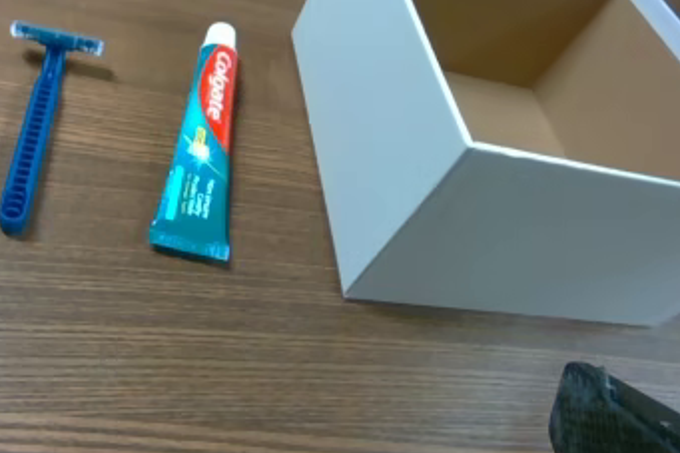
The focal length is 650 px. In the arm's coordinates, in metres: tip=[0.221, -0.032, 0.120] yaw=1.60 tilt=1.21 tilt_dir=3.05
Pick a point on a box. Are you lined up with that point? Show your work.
Box: pixel (561, 180)
Going straight down, the gripper lands: below the image
Error right in the image: about 0.131 m
Error up in the image: about 0.113 m
Image right, in the arm's axes = (cos(yaw), sin(yaw)) = (cos(1.60), sin(1.60)) = (-0.029, 1.000)
Image up, in the arm's axes = (-sin(yaw), cos(yaw)) = (-1.000, -0.029)
Move = error right * image right + error up * image up = 0.131 * (-0.029, 1.000) + 0.113 * (-1.000, -0.029) = (-0.117, 0.128) m
Goal = tip + move = (0.221, -0.032) + (-0.117, 0.128) = (0.104, 0.096) m
Length of the move = sqrt((-0.117)^2 + 0.128^2) = 0.173 m
Lined up (within 0.02 m)? 0.173 >= 0.02, so no
